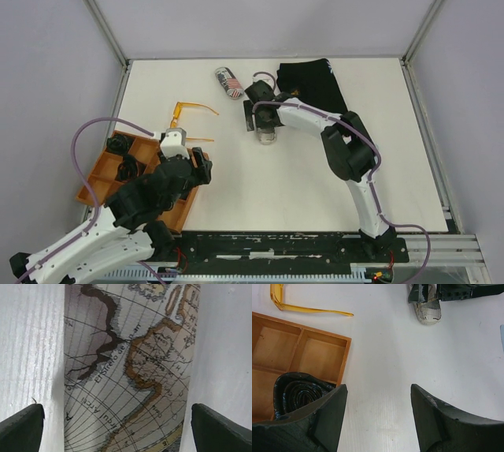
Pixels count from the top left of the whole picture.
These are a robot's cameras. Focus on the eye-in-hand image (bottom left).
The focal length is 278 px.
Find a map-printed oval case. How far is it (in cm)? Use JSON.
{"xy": [128, 370], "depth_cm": 12.3}
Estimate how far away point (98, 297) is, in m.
0.116
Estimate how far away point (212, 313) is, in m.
0.152
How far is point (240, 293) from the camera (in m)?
0.148
